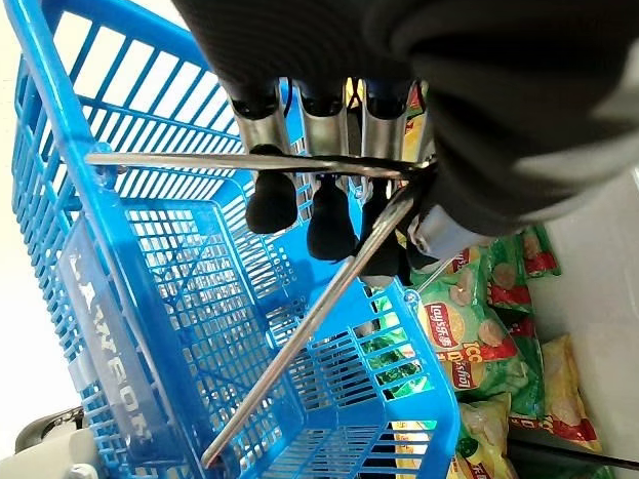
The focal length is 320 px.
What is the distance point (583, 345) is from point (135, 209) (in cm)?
64.8

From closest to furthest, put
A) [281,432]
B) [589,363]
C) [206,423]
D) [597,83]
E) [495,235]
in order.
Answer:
1. [597,83]
2. [495,235]
3. [206,423]
4. [281,432]
5. [589,363]

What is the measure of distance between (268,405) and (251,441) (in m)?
0.037

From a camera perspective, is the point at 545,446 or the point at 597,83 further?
the point at 545,446

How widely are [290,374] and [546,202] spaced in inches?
14.53

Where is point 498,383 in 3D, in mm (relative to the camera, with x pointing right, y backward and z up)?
(293, -502, -235)

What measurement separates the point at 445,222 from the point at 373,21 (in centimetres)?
4.9

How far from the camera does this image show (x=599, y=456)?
0.449 m

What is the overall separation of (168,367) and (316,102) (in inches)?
4.52

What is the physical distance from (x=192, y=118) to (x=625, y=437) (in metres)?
0.692

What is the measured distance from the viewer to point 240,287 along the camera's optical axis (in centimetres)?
39.6

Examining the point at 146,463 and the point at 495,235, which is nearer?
the point at 495,235

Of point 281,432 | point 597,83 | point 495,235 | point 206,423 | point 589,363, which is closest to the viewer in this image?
point 597,83

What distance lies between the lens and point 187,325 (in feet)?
1.125

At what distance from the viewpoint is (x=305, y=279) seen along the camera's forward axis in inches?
14.80

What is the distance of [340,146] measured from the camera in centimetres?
12.6

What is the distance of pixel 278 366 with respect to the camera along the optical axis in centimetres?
12.2

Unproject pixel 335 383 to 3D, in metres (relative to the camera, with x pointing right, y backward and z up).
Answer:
(0.019, -0.361, -0.167)

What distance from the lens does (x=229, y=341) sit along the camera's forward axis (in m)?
0.358

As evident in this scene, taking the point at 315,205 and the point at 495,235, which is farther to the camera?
the point at 315,205

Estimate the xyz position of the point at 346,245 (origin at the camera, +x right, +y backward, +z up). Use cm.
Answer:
(1.1, -12.5, -0.3)

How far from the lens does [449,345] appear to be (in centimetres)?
48.2

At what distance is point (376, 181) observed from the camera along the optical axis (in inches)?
5.15
